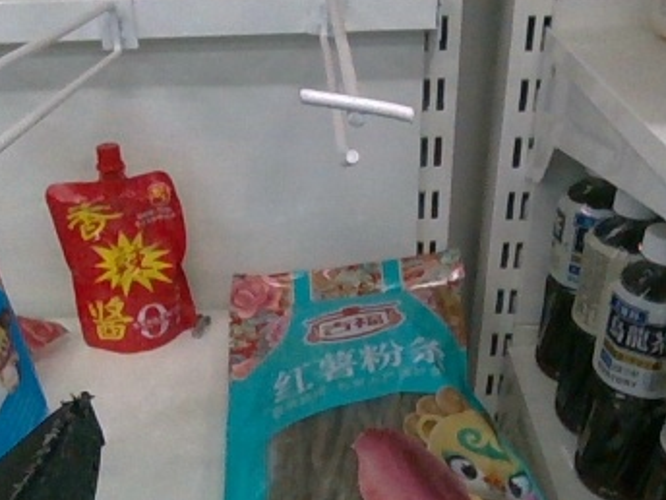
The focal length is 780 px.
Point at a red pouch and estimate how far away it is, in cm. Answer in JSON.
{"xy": [119, 223], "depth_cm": 59.8}
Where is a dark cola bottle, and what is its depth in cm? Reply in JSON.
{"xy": [657, 297], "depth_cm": 48.3}
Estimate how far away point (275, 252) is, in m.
0.675
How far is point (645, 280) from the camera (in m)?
0.489
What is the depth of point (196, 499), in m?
0.502
